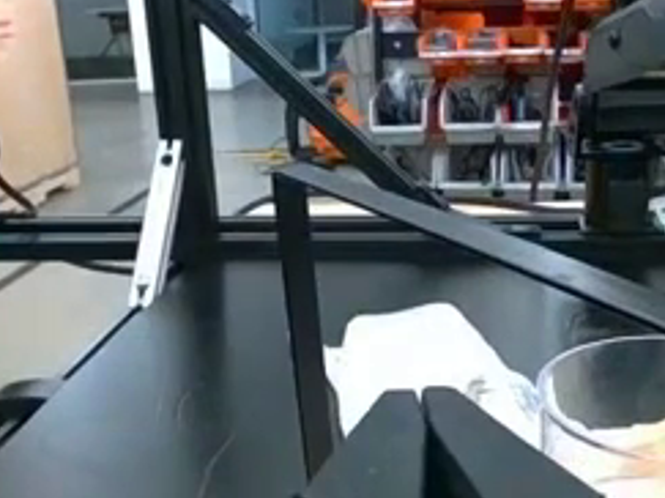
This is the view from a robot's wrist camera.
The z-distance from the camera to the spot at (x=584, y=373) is 24.0 centimeters.
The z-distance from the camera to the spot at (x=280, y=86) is 71.3 centimeters.
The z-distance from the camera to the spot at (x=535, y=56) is 212.5 centimeters.
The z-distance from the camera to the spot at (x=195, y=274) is 72.2 centimeters.
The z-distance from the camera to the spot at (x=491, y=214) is 77.0 centimeters.
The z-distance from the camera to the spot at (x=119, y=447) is 46.6 centimeters.
